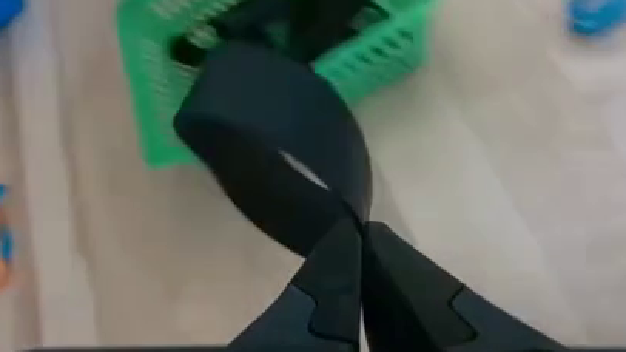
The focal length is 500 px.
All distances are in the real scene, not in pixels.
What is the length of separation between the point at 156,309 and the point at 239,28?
161 millimetres

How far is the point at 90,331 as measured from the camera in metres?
0.295

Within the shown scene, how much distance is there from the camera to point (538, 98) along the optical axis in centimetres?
22.3

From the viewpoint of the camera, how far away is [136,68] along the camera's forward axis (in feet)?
0.852

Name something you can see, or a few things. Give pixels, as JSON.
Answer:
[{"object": "black rubber band", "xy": [276, 139]}]

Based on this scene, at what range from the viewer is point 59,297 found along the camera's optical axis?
1.021 feet

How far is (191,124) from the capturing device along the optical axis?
0.116 meters

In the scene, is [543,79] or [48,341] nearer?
[543,79]

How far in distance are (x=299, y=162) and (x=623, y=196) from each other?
15.2 cm

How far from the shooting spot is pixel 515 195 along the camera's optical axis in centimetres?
21.6

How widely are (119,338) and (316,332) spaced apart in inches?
10.18

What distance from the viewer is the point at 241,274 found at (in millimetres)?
263

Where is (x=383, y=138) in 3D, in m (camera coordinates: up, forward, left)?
(0.019, 0.249, -0.035)

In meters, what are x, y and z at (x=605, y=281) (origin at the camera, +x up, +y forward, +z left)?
(-0.041, 0.195, -0.114)

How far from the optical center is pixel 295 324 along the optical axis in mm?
63

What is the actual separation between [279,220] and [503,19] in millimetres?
174

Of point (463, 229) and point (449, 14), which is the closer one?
point (463, 229)

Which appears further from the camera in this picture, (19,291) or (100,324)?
(19,291)
